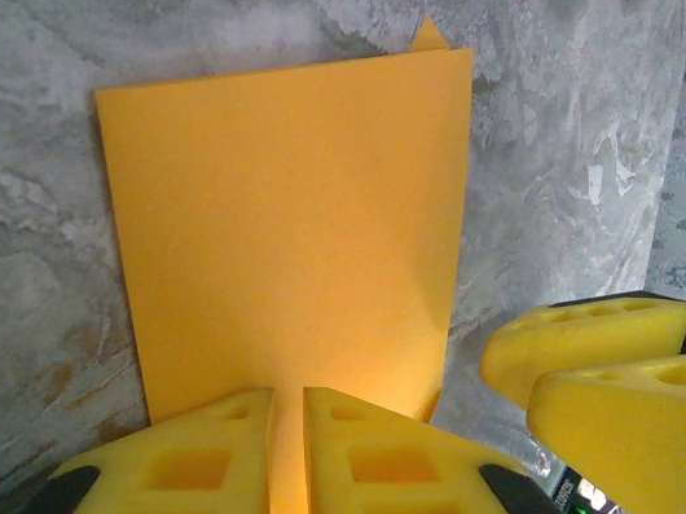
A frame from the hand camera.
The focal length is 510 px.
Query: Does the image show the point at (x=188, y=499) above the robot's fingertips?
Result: No.
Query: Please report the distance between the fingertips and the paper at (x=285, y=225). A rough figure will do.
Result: Estimated at 4 centimeters.
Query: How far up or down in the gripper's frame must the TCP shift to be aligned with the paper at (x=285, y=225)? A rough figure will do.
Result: It's 3 centimeters up in the gripper's frame.
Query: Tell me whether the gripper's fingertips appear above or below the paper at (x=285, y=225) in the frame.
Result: The gripper's fingertips appear below the paper at (x=285, y=225) in the frame.
